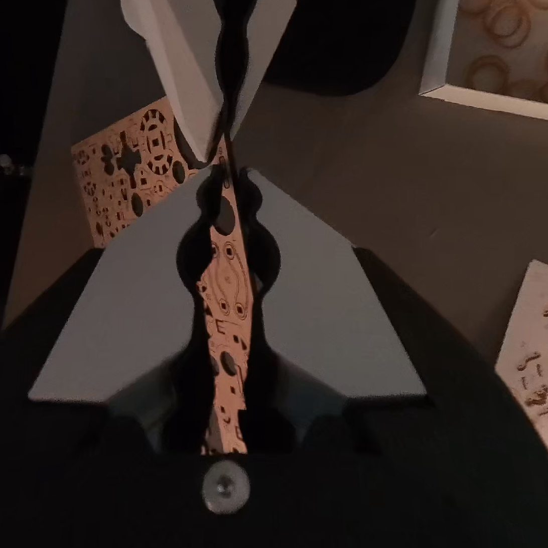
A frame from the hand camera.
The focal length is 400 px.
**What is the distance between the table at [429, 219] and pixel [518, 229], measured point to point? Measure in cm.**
Taking depth into account, the table at [429, 219] and pixel [518, 229] are 6.6 centimetres apart.

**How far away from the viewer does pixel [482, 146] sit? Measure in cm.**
The distance between the lens and pixel [482, 146] is 29.1 centimetres.

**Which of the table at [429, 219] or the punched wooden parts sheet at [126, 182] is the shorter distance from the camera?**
Of the table at [429, 219] and the punched wooden parts sheet at [126, 182], the lower depth value goes to the punched wooden parts sheet.

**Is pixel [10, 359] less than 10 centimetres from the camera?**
yes

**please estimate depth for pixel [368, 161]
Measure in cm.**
The distance between the lens and pixel [368, 161] is 28.3 centimetres.

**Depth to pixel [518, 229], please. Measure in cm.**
Pixel [518, 229] is at a depth of 31.1 centimetres.

